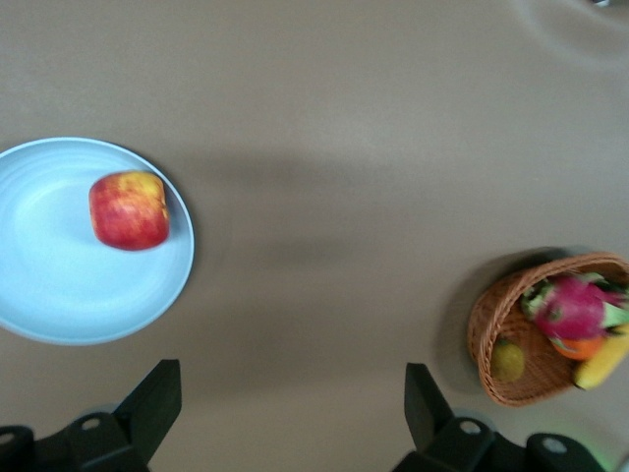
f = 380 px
Please report the distance between the fingertips and the blue plate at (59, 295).
Answer: 0.323 metres
Per the end effector's camera, does it need to go up or down to point at the apple?
Answer: up
Give me the side offset to the apple, measured from the fingertips.
Answer: left: 0.151 metres
Determine the axial distance between the fingertips and the apple.
Answer: 0.167 metres
